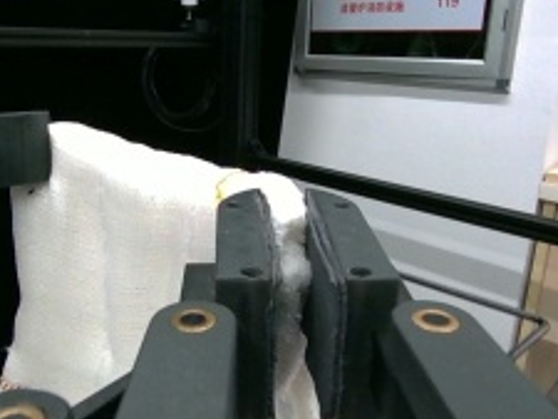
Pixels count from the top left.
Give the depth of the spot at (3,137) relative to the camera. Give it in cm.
16.5
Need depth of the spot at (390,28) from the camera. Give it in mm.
1425
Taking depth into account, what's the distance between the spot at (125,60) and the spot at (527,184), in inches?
40.5
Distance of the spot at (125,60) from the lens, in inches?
53.7
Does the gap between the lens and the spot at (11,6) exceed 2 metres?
Nope
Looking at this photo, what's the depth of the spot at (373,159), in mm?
1546
